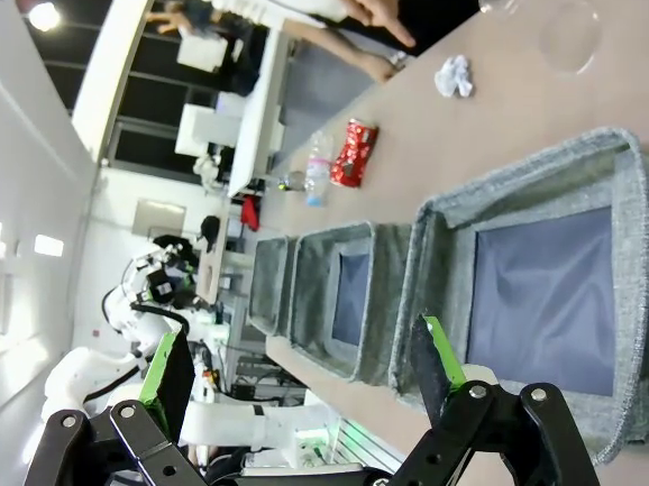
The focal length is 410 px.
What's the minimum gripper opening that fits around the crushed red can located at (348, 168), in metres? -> Roughly 0.052 metres.
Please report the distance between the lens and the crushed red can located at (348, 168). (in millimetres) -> 743 millimetres.
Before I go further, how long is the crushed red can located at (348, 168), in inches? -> Probably 4.8 inches.
